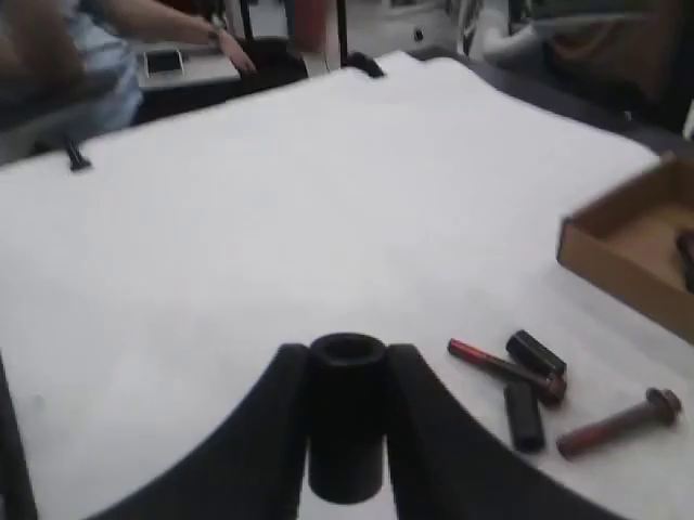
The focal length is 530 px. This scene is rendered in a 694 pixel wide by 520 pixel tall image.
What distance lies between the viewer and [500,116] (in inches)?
25.15

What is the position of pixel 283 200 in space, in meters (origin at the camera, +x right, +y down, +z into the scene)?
(-0.060, -0.034, 0.512)

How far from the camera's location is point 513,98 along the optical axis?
2.235 ft

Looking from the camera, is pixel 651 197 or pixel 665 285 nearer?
pixel 665 285

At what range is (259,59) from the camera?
1.40 m

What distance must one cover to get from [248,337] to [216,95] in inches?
35.87

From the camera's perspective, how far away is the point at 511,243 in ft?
1.47

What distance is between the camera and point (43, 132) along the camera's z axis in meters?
1.08

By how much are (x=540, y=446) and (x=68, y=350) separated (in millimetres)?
311

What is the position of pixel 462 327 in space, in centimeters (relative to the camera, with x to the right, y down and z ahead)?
(8.2, 6.4, 37.4)

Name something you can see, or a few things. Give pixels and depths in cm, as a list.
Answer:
- loose bolts (505, 365): 33.6 cm
- black sleeve (348, 418): 10.5 cm
- box (640, 249): 43.1 cm

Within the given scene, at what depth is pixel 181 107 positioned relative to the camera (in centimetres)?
115.4

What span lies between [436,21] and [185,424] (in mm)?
3441

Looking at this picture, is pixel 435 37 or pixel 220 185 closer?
pixel 220 185

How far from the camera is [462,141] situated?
23.43 inches

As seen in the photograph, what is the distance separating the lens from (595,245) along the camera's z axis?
383mm

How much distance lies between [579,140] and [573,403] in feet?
1.16

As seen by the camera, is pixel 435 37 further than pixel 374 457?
Yes
